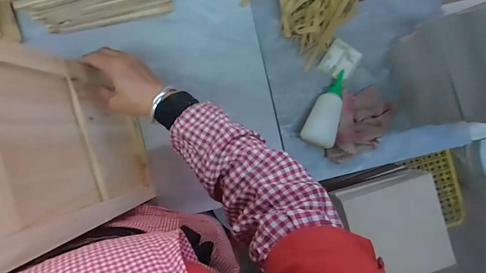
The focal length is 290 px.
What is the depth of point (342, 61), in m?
0.585
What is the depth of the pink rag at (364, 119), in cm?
57.5
